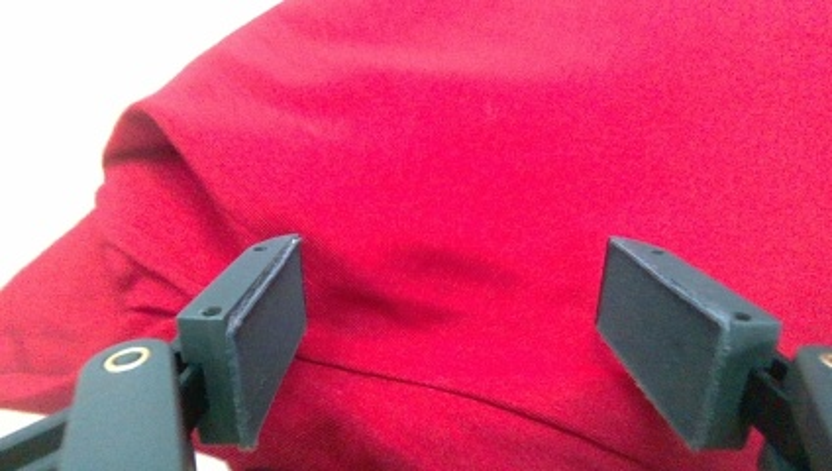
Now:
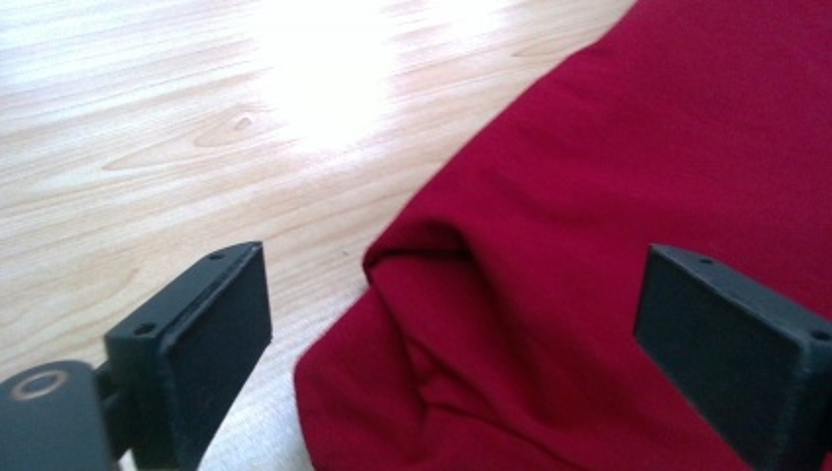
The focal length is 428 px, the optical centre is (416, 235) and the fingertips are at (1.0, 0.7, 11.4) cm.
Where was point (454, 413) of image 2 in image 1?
[155, 316]
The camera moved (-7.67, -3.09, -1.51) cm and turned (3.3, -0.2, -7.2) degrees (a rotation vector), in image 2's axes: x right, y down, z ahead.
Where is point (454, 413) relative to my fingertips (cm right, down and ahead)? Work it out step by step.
In image 1: (155, 316)
Lens distortion: small
Without the rotation = (155, 316) rotated by (-3.3, 0.2, 7.2) degrees = (145, 308)
Shift in x = 145 - 454 = -309 px
Pixels from centre = 145 - 416 = -271 px
Depth = (focal length * move right - pixels from centre * move ahead) / shift = (428 * (-7.67) - (-271) * (-1.51)) / (-309) = (-3282.76 - 409.21) / (-309) = -3691.97 / (-309) = 11.9 cm
Right of the camera = (x - centre x) * depth / focal length = (454 - 416) * 11.9 / 428 = 1.1 cm
Down from the camera = (y - centre y) * depth / focal length = (413 - 235) * 11.9 / 428 = 4.9 cm
Offset = (right, down, depth) - fingertips = (1.1, 4.9, 11.9) - (1.0, 0.7, 11.4) = (0.1, 4.2, 0.5) cm
Is that point where the fingertips would close? no
